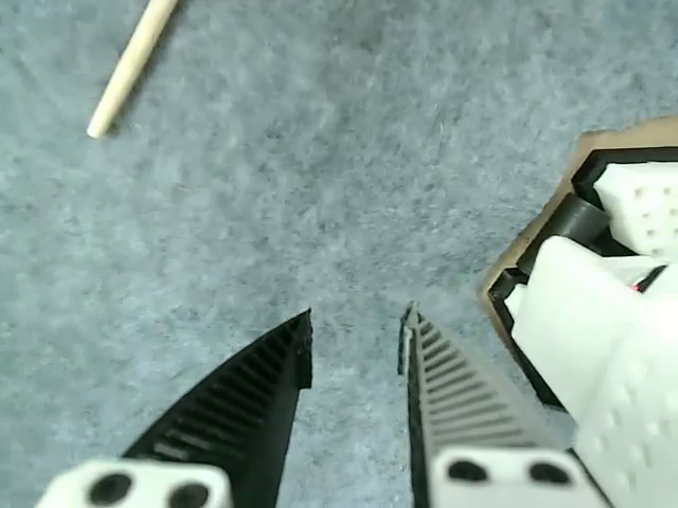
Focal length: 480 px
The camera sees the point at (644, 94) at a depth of 16.4 cm.
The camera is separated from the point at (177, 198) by 16.1 cm.
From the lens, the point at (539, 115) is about 16.2 cm away.
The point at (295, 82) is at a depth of 14.8 cm.
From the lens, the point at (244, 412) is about 9.4 cm away.
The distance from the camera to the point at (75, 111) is 14.9 cm.
